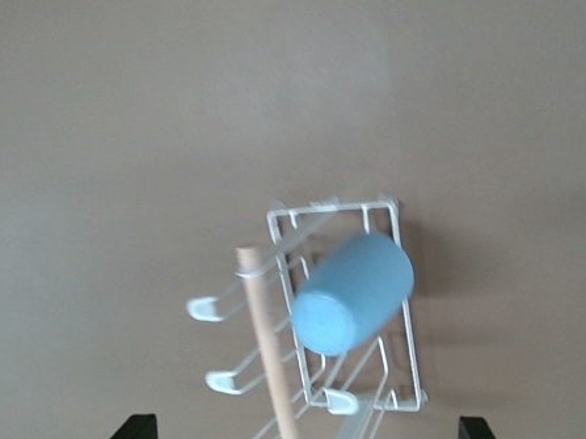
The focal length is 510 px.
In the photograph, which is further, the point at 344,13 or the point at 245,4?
the point at 245,4

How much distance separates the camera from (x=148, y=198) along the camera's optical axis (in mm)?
599

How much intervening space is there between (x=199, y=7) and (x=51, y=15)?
183mm

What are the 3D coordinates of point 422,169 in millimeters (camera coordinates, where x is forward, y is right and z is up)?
(463, 120, 46)

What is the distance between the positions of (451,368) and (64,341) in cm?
53.1

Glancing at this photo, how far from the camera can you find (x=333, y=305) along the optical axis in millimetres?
350

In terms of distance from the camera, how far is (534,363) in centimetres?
46.8

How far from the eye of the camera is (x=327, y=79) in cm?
47.7

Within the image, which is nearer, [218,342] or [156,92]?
[156,92]

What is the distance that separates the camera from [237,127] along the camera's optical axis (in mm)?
528

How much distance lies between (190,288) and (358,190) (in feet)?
0.807

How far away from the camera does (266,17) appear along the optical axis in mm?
485

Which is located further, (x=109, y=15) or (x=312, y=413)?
(x=312, y=413)

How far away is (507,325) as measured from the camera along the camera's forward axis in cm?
46.9

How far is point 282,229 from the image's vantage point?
0.537m

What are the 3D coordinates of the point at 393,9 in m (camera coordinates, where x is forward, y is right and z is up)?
(0.438, 0.087, 0.178)

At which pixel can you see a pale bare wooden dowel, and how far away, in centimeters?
(274,380), 37.3 centimeters

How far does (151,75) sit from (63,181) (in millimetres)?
189

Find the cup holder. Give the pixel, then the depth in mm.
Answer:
(341, 401), 377 mm
